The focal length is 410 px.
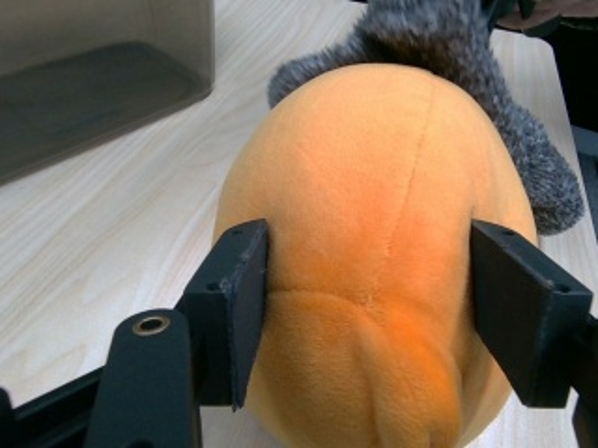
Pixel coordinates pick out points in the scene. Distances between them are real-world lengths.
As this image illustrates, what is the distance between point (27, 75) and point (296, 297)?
0.335m

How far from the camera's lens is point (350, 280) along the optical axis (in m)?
0.085

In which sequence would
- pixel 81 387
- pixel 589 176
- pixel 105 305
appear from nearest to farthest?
pixel 81 387
pixel 105 305
pixel 589 176

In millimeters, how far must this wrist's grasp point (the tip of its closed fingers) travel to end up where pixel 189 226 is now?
142

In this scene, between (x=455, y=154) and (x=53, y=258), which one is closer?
(x=455, y=154)

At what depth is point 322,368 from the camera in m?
0.084

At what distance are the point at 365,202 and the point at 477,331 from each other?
0.039m

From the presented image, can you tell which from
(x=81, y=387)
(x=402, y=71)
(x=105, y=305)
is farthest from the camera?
(x=105, y=305)

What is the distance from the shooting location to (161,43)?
0.352 m

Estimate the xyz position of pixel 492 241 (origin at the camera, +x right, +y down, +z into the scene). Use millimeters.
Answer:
(41, 4, 83)

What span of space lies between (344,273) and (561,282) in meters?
0.040

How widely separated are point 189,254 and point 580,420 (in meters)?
0.185

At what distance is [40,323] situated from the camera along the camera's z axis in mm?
190

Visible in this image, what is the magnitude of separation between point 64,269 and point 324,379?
17.4 centimetres

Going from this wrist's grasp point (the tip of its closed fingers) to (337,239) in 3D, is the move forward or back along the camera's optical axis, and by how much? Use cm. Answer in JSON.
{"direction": "back", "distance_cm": 2.4}

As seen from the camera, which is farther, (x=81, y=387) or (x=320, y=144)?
(x=320, y=144)

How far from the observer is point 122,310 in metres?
0.195

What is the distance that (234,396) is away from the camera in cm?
7.4

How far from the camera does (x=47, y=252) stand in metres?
0.216

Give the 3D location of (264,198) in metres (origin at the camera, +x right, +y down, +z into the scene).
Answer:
(-0.008, -0.006, 0.101)

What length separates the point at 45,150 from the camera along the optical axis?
0.869 feet

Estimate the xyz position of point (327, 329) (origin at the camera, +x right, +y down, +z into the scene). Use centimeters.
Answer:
(0.6, 2.2, 8.5)

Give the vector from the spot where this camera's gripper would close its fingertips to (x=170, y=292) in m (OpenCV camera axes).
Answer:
(-0.080, 0.026, 0.089)

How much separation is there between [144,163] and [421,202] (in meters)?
0.218

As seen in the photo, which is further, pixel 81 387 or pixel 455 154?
pixel 455 154

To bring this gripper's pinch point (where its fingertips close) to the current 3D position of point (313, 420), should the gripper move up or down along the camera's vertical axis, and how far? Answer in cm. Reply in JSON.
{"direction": "down", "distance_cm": 3.4}

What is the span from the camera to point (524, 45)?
40.5cm
